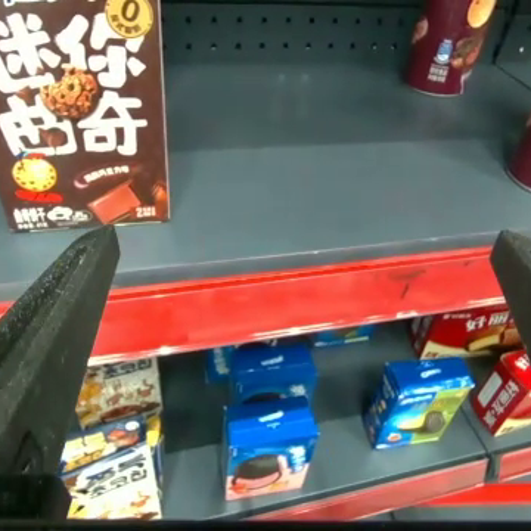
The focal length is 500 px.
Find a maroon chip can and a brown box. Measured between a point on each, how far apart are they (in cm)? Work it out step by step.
Maroon chip can: pixel (452, 27), depth ≈ 43.5 cm
Brown box: pixel (58, 58), depth ≈ 21.9 cm
Gap in the image plane ≈ 28.3 cm
Depth gap = 43.5 − 21.9 = 21.6 cm
Distance = √(gap in the image plane² + depth gap²) = √(28.3² + 21.6²) = 35.6 cm
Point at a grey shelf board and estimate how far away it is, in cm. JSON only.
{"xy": [350, 466], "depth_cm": 61.3}
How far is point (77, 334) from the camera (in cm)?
10.0
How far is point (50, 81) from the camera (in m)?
0.225
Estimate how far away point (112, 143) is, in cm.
25.4
